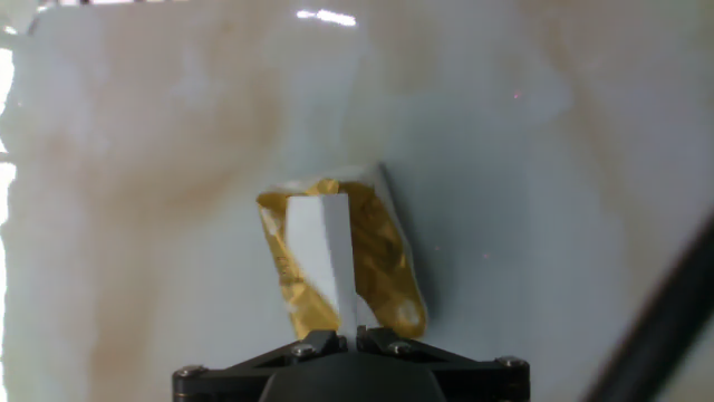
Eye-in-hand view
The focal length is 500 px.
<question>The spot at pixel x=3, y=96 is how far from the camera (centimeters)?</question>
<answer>42.1 centimeters</answer>
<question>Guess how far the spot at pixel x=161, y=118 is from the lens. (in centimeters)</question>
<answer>42.5 centimeters</answer>
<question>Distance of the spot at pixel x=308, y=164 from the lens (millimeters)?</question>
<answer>429 millimeters</answer>
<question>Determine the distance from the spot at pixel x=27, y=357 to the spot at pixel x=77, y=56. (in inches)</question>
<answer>10.3 inches</answer>
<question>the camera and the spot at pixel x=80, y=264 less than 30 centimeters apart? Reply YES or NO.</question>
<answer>NO</answer>
